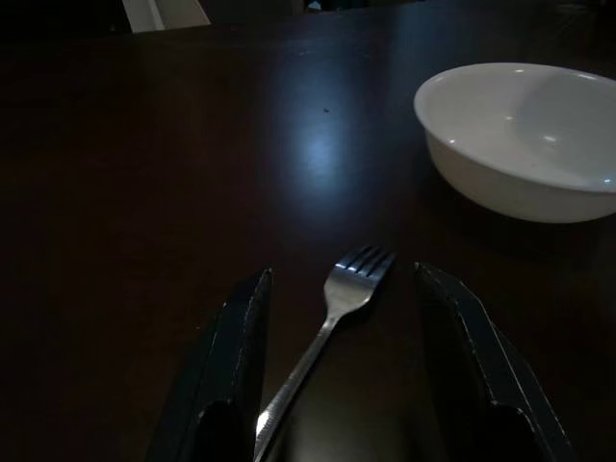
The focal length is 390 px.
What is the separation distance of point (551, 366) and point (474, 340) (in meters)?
0.131

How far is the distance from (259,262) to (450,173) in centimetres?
12.3

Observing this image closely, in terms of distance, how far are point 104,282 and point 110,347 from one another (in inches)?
1.77

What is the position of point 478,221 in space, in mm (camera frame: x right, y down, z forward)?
(102, -6, 242)

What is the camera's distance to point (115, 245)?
0.243m

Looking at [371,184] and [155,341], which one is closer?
[155,341]

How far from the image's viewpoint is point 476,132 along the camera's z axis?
0.284 meters

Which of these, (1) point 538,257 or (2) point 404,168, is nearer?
(1) point 538,257

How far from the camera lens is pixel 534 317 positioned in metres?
0.193

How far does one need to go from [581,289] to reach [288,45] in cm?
42.5

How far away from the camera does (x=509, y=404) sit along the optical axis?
65 mm

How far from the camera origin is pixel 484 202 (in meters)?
0.224

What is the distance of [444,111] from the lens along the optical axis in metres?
0.276

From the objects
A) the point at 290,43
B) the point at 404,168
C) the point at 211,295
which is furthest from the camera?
the point at 290,43

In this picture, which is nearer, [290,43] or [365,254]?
[365,254]

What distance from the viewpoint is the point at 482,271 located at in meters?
0.213

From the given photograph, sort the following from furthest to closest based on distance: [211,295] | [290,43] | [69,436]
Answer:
[290,43], [211,295], [69,436]

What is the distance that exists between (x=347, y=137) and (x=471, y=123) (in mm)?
94

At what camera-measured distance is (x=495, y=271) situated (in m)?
0.213

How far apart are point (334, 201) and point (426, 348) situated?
0.172 m

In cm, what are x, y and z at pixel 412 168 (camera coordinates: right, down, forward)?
(7.2, -4.5, 28.8)

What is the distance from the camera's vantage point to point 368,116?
35.1cm

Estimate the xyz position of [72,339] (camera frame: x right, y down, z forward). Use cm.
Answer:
(-11.9, 5.4, 19.6)
